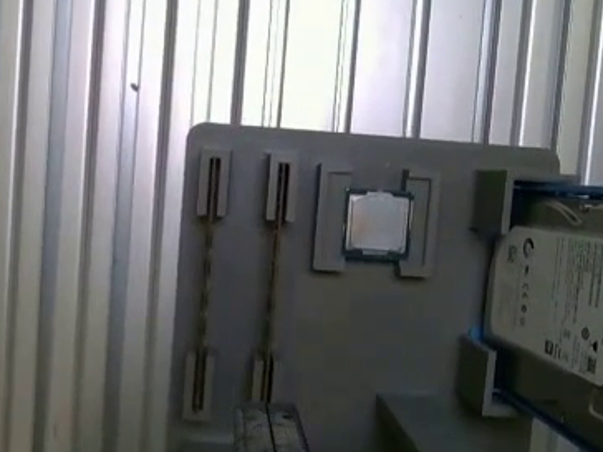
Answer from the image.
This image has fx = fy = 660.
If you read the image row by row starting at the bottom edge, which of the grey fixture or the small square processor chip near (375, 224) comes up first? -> The grey fixture.
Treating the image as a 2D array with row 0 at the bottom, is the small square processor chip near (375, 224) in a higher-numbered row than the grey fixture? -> Yes.
